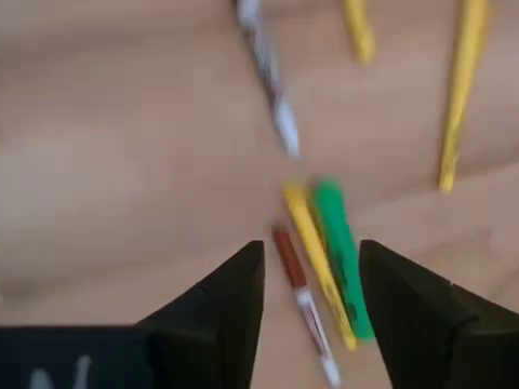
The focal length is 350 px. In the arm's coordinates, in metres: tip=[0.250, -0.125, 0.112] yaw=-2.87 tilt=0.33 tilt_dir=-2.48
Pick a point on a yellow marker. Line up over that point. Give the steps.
Yellow marker: pixel (295, 193)
Spot straight below the gripper: (241, 186)
Gap right in the picture ≈ 0.035 m
Gap up in the picture ≈ -0.006 m
Picture right, in the arm's axes = (cos(yaw), sin(yaw)) = (cos(-2.87), sin(-2.87)) = (-0.963, -0.268)
Picture up, in the arm's axes = (-sin(yaw), cos(yaw)) = (0.268, -0.963)
Move = gap right × picture right + gap up × picture up = 0.035 × (-0.963, -0.268) + (-0.006) × (0.268, -0.963) = (-0.035, -0.004) m
New position = tip + move = (0.250, -0.125) + (-0.035, -0.004) = (0.215, -0.129) m
Distance to move = √((-0.035)² + (-0.004)²) = 0.035 m
Lined up to begin with (within 0.02 m)? 0.035 ≥ 0.02, so no
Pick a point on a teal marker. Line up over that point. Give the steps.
Teal marker: pixel (327, 195)
Spot straight below the gripper: (241, 186)
Gap right in the picture ≈ 0.053 m
Gap up in the picture ≈ -0.006 m
Picture right, in the arm's axes = (cos(yaw), sin(yaw)) = (cos(-2.87), sin(-2.87)) = (-0.963, -0.268)
Picture up, in the arm's axes = (-sin(yaw), cos(yaw)) = (0.268, -0.963)
Move = gap right × picture right + gap up × picture up = 0.053 × (-0.963, -0.268) + (-0.006) × (0.268, -0.963) = (-0.053, -0.008) m
New position = tip + move = (0.250, -0.125) + (-0.053, -0.008) = (0.197, -0.133) m
Distance to move = √((-0.053)² + (-0.008)²) = 0.054 m
Lined up to begin with (within 0.02 m)? 0.054 ≥ 0.02, so no
